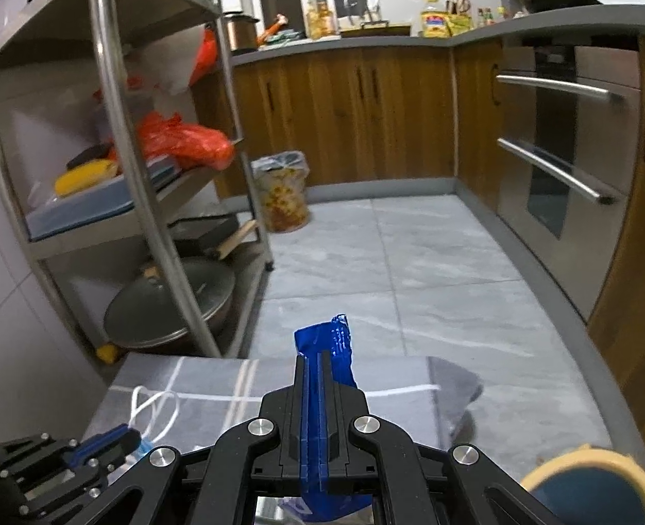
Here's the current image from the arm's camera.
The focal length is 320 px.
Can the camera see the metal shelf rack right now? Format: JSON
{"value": true}

